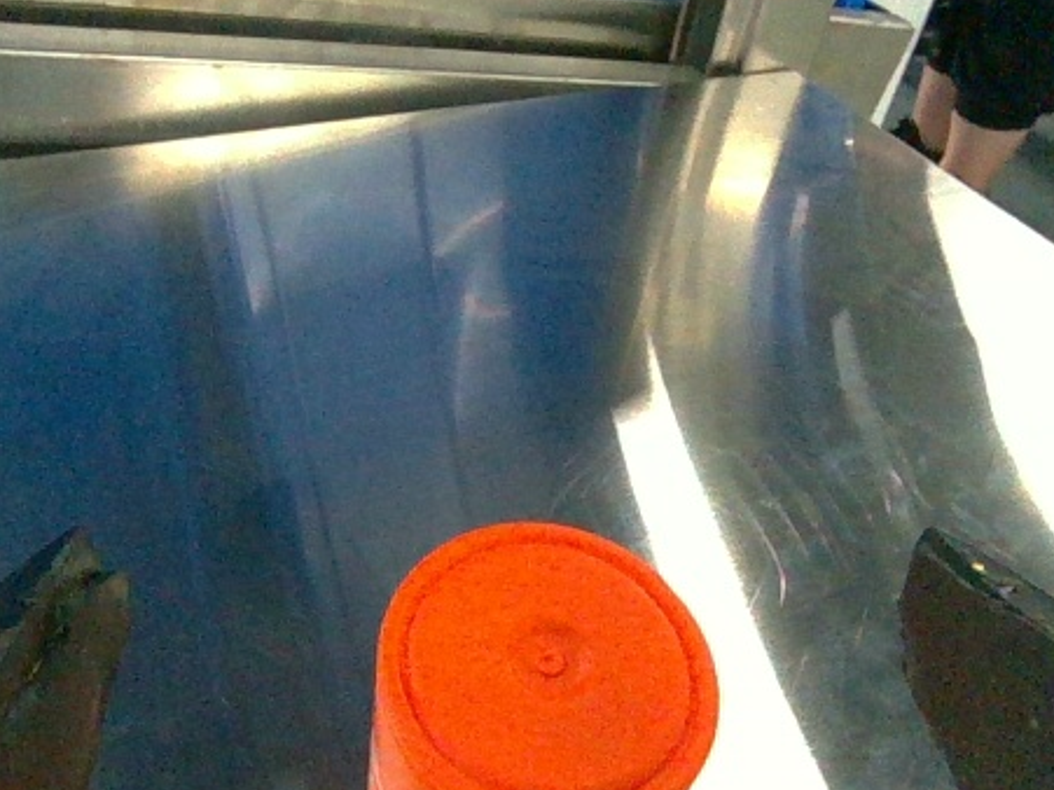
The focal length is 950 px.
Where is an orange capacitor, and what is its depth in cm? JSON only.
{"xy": [543, 674], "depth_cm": 11.1}
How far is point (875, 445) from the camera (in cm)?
30.3
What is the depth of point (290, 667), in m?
0.220
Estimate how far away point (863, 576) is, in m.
0.261
